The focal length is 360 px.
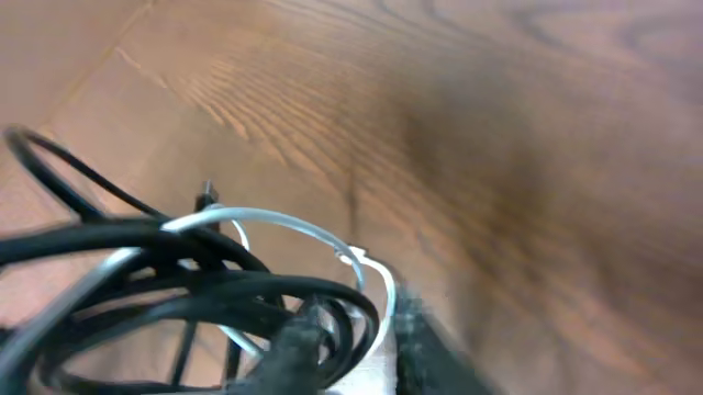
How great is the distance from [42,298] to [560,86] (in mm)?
646

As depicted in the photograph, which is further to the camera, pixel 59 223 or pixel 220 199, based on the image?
pixel 59 223

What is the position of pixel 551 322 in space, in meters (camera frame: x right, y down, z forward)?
(0.134, 0.083, 0.232)

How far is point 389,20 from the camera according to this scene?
16.55 inches

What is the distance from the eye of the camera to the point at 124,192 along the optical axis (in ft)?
1.595

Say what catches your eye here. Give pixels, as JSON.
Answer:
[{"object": "white cable", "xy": [298, 224]}]

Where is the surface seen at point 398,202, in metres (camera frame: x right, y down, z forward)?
(0.044, 0.006, 0.313)

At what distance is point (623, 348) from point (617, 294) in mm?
32

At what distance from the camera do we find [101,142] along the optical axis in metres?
0.575

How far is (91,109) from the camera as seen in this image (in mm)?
641

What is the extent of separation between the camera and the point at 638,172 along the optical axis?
24.8 cm

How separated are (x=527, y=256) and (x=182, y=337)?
309mm

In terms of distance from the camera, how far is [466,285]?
0.263 metres

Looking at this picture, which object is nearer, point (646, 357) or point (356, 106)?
point (646, 357)

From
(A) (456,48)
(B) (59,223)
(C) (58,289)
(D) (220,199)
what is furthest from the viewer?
(B) (59,223)

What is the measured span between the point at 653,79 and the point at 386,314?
10.76 inches

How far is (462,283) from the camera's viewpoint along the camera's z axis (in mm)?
264

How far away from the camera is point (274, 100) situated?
0.443 meters
